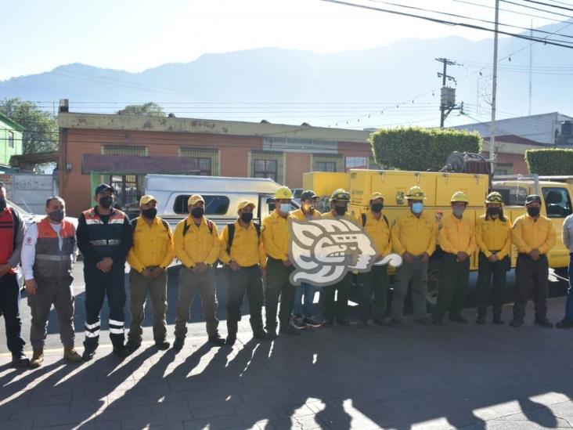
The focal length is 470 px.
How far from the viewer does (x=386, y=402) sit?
419 centimetres

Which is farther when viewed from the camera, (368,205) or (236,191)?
(236,191)

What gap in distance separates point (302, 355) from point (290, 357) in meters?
0.15

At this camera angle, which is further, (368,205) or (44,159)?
(44,159)

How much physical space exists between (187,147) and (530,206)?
779 inches

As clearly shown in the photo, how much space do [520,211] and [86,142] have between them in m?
20.4

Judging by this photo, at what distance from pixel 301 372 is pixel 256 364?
521mm

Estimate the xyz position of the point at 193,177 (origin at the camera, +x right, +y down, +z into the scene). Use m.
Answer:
(-2.18, -0.88, 10.91)

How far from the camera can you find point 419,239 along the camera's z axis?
647cm

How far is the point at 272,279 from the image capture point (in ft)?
19.4

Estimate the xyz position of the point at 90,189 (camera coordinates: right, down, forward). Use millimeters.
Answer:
(-9428, -1204, 22375)

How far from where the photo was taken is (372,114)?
3525 cm

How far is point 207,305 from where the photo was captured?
5.62m

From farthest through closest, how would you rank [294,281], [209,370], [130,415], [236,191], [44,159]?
1. [44,159]
2. [236,191]
3. [294,281]
4. [209,370]
5. [130,415]

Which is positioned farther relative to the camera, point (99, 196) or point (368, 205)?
point (368, 205)

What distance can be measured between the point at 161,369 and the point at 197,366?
37cm

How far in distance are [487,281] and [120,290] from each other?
5.05 meters

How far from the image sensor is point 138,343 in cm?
545

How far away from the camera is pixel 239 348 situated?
18.2ft

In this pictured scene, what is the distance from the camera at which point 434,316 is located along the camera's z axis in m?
6.69

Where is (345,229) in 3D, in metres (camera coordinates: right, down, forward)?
(0.83, 0.21, 6.56)

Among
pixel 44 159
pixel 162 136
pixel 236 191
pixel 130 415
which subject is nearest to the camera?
pixel 130 415

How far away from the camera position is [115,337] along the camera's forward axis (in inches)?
202
